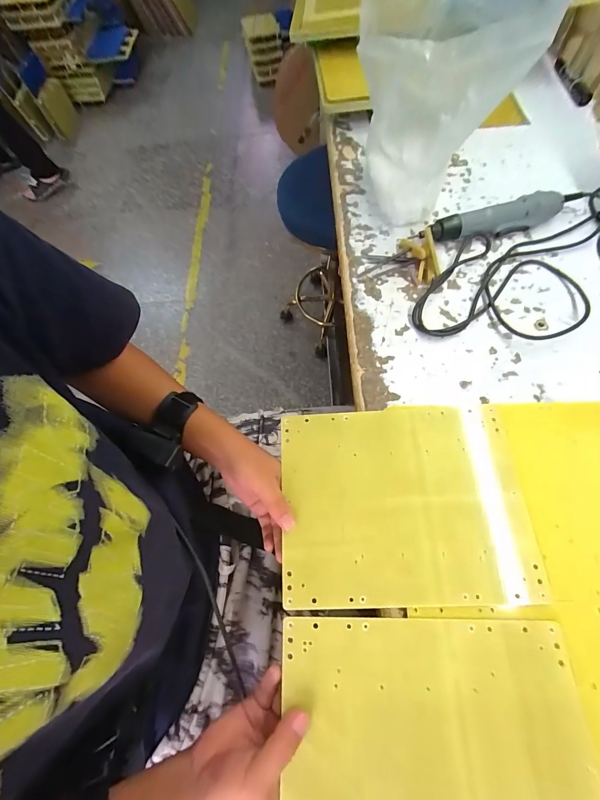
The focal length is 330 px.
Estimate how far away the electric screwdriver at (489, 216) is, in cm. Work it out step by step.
Opposite edges: (432, 238), (565, 201)
Physical size across the view ≈ 20.0 cm
Size in pixels = √((565 − 432)² + (238 − 201)²) = 138 px
Depth = focal length × physical size ÷ size in pixels = 330 × 20.0 ÷ 138 = 47.8 cm
